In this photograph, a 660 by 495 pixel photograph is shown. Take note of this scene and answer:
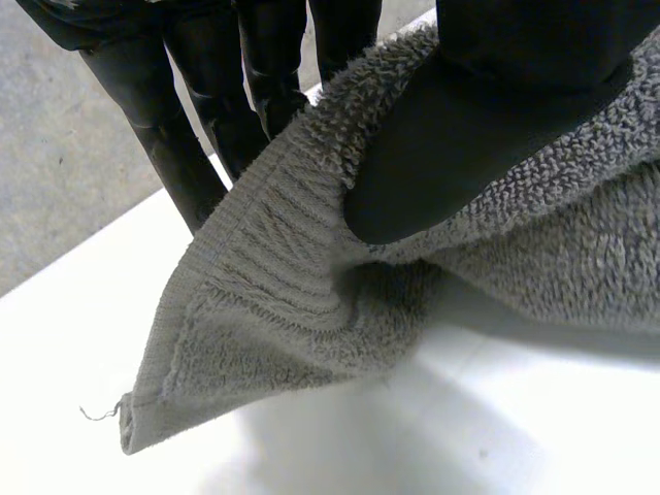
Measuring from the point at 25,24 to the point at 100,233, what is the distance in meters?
0.26

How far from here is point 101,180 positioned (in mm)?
551

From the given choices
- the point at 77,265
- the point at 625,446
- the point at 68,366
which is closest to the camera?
the point at 625,446

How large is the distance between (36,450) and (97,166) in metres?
0.36

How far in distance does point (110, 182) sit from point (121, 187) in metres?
0.01

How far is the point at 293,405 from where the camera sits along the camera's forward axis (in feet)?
1.00

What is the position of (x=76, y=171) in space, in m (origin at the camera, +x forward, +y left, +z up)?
(0.531, 0.336, 0.105)

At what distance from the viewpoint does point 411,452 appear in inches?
10.58

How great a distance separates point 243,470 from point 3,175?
0.47 metres

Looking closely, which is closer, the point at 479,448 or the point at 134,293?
the point at 479,448

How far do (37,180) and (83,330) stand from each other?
0.761 ft

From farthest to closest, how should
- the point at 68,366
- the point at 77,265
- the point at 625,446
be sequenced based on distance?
the point at 77,265 > the point at 68,366 > the point at 625,446

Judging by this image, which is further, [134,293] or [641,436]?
[134,293]

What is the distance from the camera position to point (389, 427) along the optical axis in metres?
0.28

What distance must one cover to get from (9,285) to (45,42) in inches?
12.08

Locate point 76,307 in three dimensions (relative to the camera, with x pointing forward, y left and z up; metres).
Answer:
(0.442, 0.280, -0.063)

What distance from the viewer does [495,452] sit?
0.26 meters

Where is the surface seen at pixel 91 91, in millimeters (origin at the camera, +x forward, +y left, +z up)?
(516, 308, 206)

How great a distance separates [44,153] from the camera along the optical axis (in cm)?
50.7

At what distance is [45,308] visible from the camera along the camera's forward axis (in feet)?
1.51

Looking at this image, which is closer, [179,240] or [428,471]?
[428,471]

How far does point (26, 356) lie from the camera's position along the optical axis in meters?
0.41

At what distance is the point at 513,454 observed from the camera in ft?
0.84
